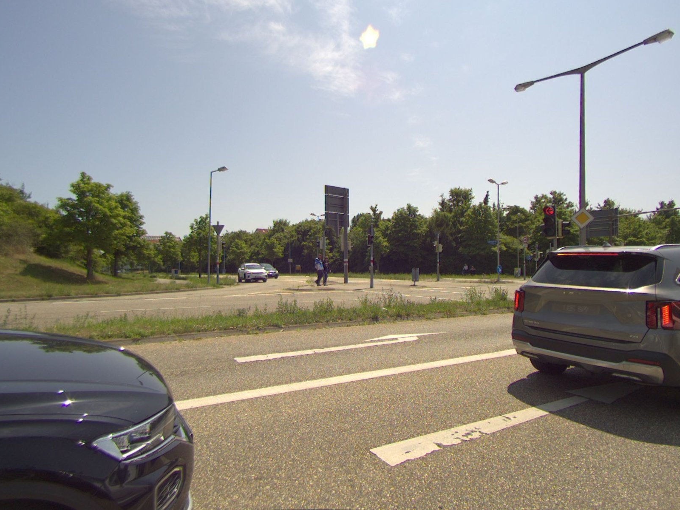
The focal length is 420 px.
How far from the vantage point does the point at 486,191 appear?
226 ft

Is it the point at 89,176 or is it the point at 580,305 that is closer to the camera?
the point at 580,305

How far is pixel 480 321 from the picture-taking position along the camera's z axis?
34.2ft

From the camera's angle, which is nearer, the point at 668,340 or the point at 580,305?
the point at 668,340

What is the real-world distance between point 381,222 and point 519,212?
68.1ft

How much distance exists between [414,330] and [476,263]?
52.8m

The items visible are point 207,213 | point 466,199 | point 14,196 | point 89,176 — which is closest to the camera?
point 89,176

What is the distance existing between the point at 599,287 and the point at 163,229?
5331 centimetres

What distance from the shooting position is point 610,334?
14.5 ft

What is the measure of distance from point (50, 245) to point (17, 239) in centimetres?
318

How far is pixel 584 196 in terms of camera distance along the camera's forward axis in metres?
69.1

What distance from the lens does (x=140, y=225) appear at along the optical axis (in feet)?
127

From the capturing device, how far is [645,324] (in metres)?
4.19

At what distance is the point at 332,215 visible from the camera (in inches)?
1178

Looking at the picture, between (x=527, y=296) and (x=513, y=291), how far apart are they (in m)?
0.37

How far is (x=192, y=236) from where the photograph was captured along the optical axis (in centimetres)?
4077

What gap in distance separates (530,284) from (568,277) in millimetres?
463

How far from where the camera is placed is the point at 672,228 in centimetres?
6373

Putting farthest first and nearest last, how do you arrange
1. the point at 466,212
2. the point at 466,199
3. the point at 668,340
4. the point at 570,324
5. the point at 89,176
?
the point at 466,199 > the point at 466,212 > the point at 89,176 > the point at 570,324 > the point at 668,340

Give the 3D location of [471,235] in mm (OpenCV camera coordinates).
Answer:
(18158, -2625, 59130)

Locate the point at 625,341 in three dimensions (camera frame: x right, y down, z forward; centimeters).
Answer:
(280, 82, 426)

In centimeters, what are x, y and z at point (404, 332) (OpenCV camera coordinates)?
(130, 151, 851)
